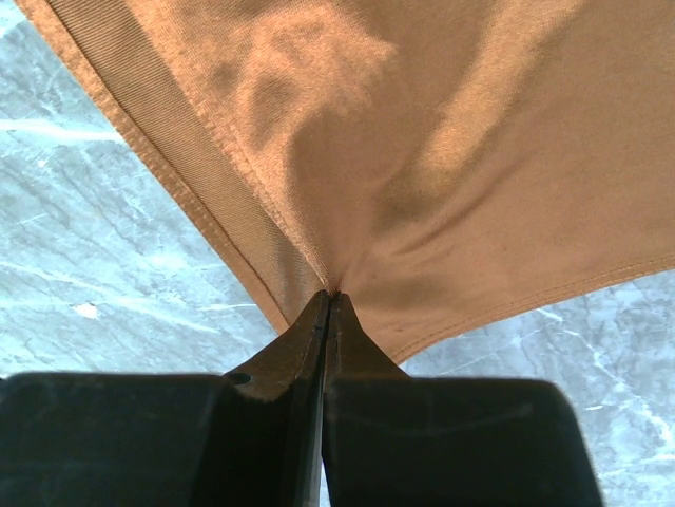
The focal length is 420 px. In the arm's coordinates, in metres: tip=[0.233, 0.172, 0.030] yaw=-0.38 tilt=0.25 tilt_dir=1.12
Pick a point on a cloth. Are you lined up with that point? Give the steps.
Cloth: pixel (456, 164)
Going straight down, the gripper lands at: (331, 280)
Offset right in the picture: about 0.042 m
Offset up in the picture: about 0.045 m
Picture right, in the arm's axes = (cos(yaw), sin(yaw)) = (cos(-0.38), sin(-0.38)) = (0.929, -0.371)
Picture up, in the arm's axes = (-sin(yaw), cos(yaw)) = (0.371, 0.929)
Move = offset right * picture right + offset up * picture up = 0.042 * (0.929, -0.371) + 0.045 * (0.371, 0.929) = (0.056, 0.026) m
Goal = tip + move = (0.233, 0.172) + (0.056, 0.026) = (0.289, 0.198) m
Distance to move = sqrt(0.056^2 + 0.026^2) = 0.062 m
Lined up (within 0.02 m)? 0.062 >= 0.02, so no
